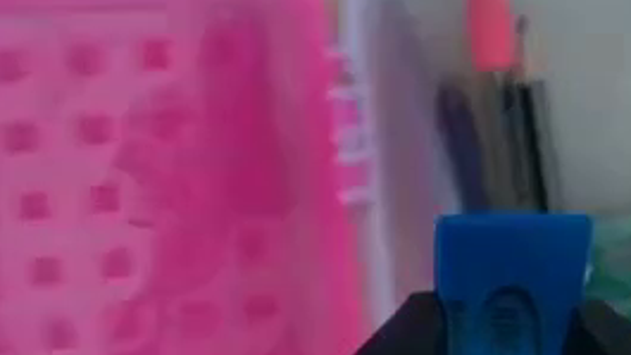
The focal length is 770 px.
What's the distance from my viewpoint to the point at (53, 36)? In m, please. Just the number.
0.206
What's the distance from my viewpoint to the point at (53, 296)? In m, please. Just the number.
0.217
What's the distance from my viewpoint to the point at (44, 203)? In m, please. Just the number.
0.213
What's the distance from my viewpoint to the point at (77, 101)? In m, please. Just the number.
0.208
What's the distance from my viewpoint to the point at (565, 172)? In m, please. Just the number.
0.208
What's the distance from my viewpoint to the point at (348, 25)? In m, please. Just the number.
0.203
